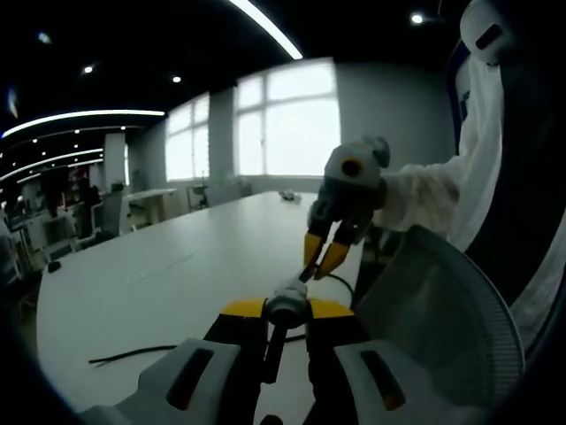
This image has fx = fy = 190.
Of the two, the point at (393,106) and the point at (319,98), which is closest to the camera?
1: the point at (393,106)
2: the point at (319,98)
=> 1
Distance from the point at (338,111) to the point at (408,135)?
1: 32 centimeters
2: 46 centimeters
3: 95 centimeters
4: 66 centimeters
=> 3
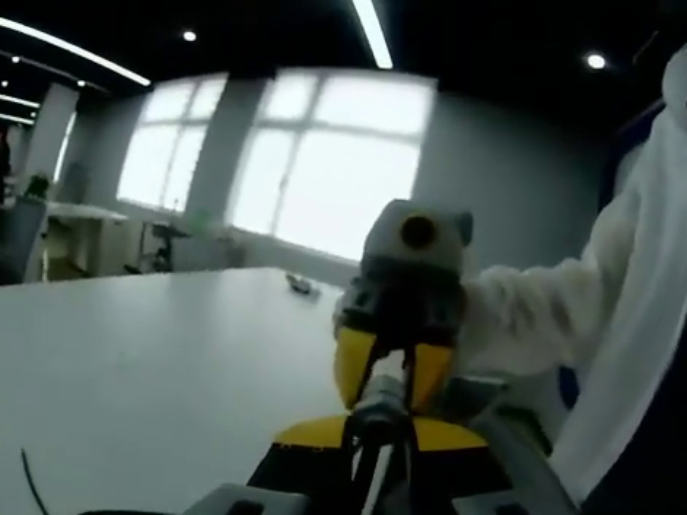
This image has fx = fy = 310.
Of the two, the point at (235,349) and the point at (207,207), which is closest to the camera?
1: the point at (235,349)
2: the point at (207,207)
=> 1
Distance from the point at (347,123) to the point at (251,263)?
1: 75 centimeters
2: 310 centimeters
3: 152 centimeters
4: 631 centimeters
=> 3
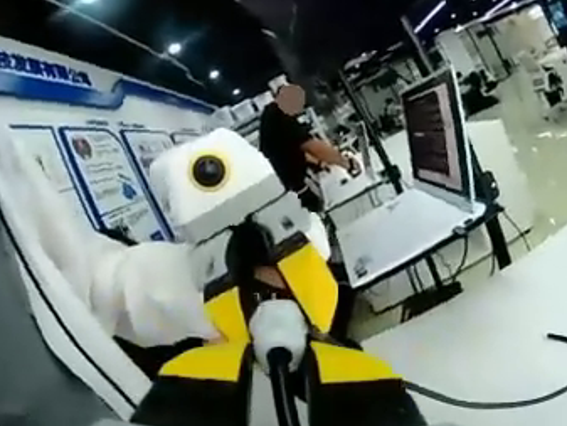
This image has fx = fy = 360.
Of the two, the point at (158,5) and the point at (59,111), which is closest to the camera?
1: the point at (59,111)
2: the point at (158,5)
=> 1
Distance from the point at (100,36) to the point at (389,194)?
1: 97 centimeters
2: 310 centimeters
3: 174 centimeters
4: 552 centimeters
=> 2
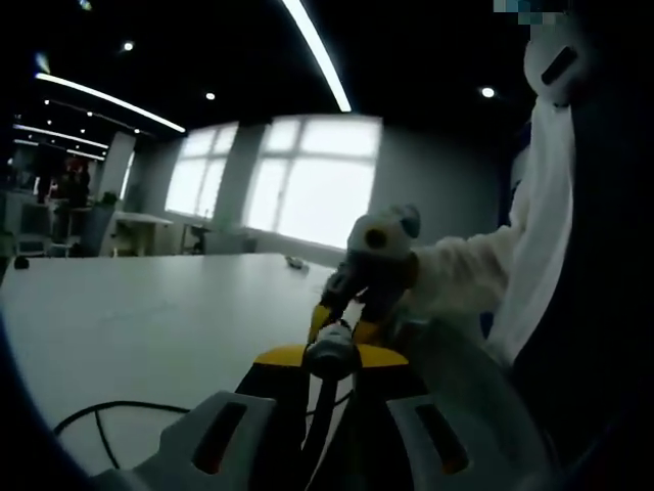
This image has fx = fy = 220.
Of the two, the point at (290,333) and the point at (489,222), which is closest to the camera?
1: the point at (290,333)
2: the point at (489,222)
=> 1
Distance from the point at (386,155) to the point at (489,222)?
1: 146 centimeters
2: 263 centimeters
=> 1
